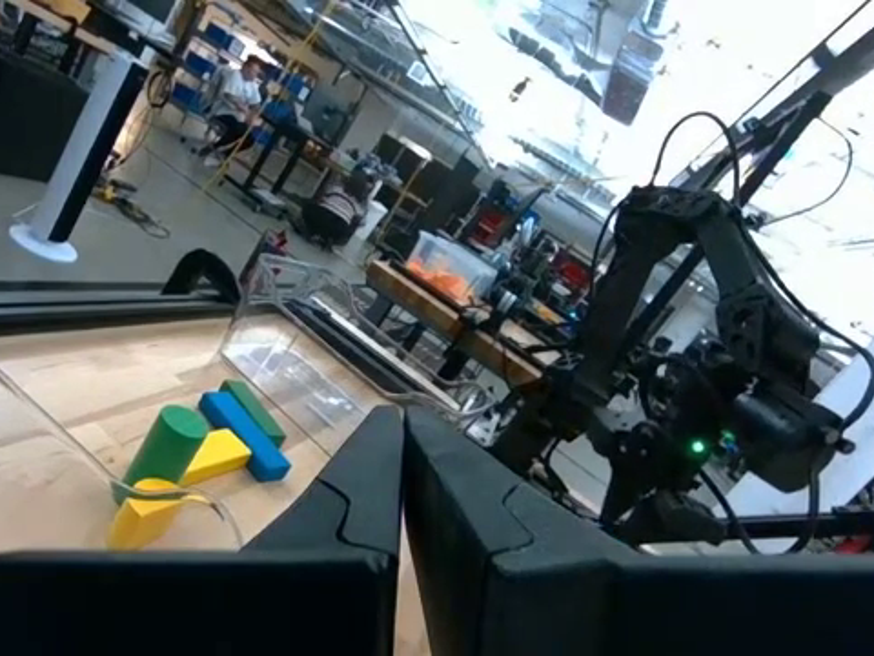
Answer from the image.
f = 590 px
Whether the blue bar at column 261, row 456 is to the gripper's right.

no

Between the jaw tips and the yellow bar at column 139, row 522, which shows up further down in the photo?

the yellow bar at column 139, row 522

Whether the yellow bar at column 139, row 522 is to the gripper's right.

no

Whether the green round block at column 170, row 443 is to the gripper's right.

no

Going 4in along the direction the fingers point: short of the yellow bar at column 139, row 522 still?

yes

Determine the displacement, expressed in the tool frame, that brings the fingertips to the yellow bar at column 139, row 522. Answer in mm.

left by 121mm, then down by 140mm, then forward by 156mm

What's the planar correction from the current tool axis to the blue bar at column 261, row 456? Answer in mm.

left by 79mm, then down by 182mm

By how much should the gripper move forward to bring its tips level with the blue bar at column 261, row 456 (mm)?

about 287mm

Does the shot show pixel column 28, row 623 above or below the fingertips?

below

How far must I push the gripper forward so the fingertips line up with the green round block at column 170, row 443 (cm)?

about 18.6cm

